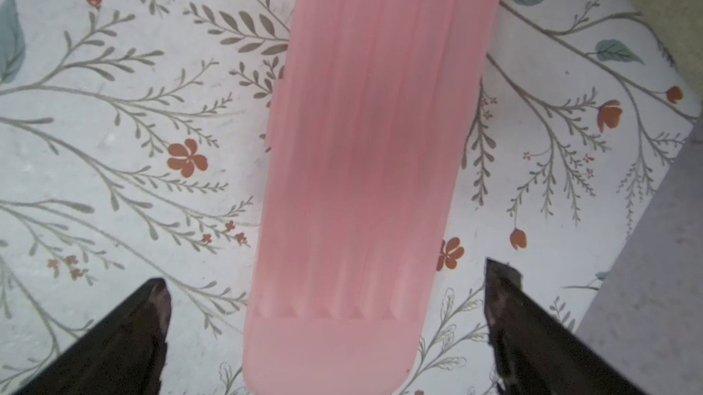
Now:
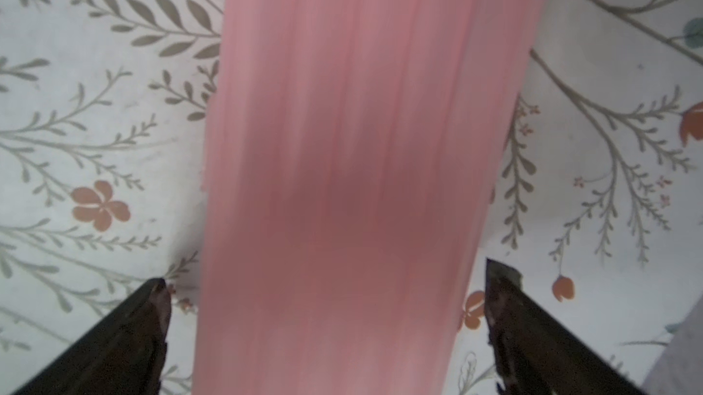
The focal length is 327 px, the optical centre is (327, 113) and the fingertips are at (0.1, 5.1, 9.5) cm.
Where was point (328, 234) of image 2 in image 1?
[347, 186]
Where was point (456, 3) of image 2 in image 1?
[439, 24]
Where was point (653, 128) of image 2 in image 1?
[578, 118]
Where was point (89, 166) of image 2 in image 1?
[182, 128]
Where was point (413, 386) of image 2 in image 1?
[407, 300]
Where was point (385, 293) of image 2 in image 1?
[386, 234]
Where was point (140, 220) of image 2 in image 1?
[214, 170]
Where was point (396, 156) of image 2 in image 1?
[397, 129]
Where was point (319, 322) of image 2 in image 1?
[338, 255]
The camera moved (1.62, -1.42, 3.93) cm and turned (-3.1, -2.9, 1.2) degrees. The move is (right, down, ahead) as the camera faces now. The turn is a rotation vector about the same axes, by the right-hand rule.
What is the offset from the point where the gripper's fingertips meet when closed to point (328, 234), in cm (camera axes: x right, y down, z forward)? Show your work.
In image 1: (347, 186)
Lens distortion: small
Without the rotation = (347, 186) rotated by (3.1, 2.9, -1.2) degrees = (365, 167)
Shift in y = 167 - 234 = -67 px
Pixels from centre = 167 - 113 = 54 px
Depth = (focal length × move down - pixels from centre × move ahead) / shift = (327 × (-1.42) - 54 × 3.93) / (-67) = (-464.34 - 212.22) / (-67) = -676.56 / (-67) = 10.1 cm
Right of the camera ≈ 0.0 cm
Down from the camera ≈ 3.5 cm
From the fingertips = (right, down, depth) - fingertips = (0.0, 3.5, 10.1) - (0.1, 5.1, 9.5) = (-0.1, -1.6, 0.6) cm
Between the fingers? maybe
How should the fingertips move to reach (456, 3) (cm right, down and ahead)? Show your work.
In image 1: (439, 24)
Lens distortion: small
Without the rotation = (439, 24) rotated by (3.1, 2.9, -1.2) degrees = (458, 0)
Shift in y = 0 - 3 = -3 px, too small to triangulate
Depth ≈ 9.5 cm
Right of the camera ≈ 3.8 cm
Down from the camera ≈ -3.0 cm
From the fingertips = (right, down, depth) - fingertips = (3.8, -3.0, 9.5) - (0.1, 5.1, 9.5) = (3.7, -8.1, 0.0) cm
Between the fingers? no
